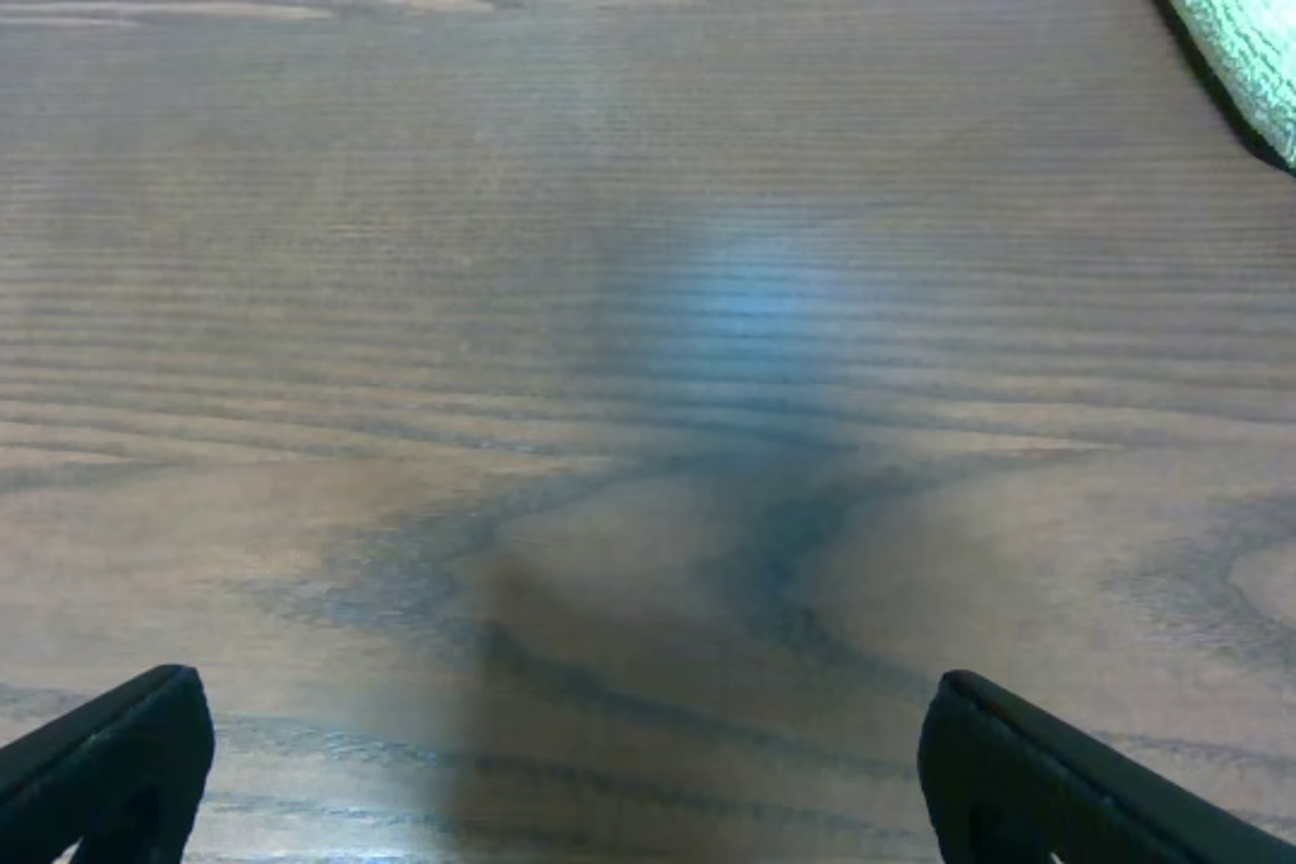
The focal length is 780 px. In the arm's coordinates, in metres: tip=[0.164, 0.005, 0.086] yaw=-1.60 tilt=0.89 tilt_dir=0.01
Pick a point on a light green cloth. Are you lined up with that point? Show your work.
Light green cloth: at (1254, 58)
Spot straight below the gripper: (571, 748)
Error right in the picture ≈ 0.208 m
Error up in the picture ≈ 0.193 m
Picture right, in the arm's axes = (cos(yaw), sin(yaw)) = (cos(-1.60), sin(-1.60)) = (-0.029, -1.000)
Picture up, in the arm's axes = (-sin(yaw), cos(yaw)) = (1.000, -0.029)
Move = error right × picture right + error up × picture up = 0.208 × (-0.029, -1.000) + 0.193 × (1.000, -0.029) = (0.187, -0.214) m
Target = tip + move = (0.164, 0.005) + (0.187, -0.214) = (0.351, -0.209) m
Length of the move = √(0.187² + (-0.214)²) = 0.284 m
Lined up (within 0.02 m)? 0.284 ≥ 0.02, so no
